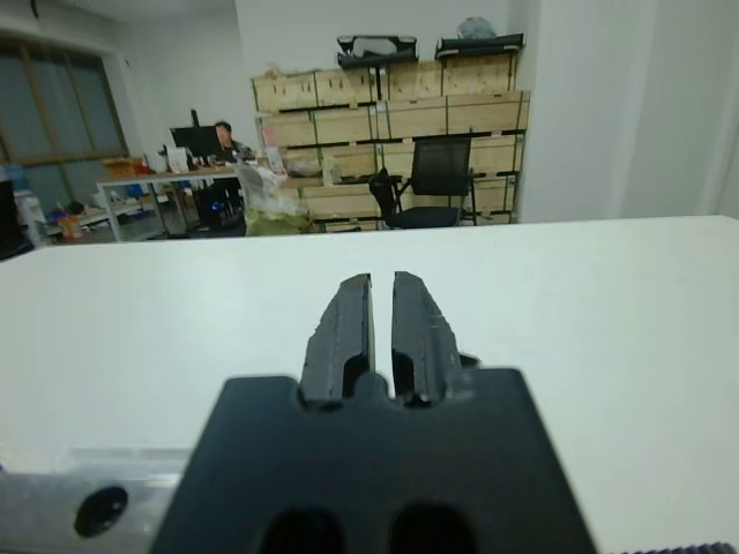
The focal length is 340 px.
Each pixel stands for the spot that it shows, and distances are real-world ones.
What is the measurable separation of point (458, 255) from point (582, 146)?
88.21 inches

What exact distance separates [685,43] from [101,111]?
5446 millimetres

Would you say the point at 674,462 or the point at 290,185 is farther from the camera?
the point at 290,185

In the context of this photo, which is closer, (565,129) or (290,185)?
(565,129)

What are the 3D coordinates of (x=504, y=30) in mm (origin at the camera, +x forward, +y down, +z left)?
(2566, -2011, -925)

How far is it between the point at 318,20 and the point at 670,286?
3250 mm

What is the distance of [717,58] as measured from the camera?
73.15 inches

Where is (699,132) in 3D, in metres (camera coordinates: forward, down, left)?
(2.010, -0.992, -1.916)

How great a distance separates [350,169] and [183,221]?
194.0cm

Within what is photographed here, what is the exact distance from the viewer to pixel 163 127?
154.49 inches

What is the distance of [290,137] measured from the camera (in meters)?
2.675

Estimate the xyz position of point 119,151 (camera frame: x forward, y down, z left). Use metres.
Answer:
(4.118, -1.757, 3.183)

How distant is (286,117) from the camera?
263.1 cm

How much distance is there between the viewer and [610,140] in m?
2.141

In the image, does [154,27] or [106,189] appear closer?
[106,189]

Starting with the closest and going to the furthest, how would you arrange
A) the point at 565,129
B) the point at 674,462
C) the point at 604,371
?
1. the point at 674,462
2. the point at 604,371
3. the point at 565,129

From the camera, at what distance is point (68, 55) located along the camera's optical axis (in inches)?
138.66

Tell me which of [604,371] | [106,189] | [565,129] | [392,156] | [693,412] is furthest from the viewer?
[106,189]

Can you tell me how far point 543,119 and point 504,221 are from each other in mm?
689

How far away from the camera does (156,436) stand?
0.223 metres

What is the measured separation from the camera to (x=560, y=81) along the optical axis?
208.5 centimetres

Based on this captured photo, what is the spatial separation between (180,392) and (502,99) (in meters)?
2.628

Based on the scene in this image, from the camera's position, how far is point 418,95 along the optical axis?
256.1 cm
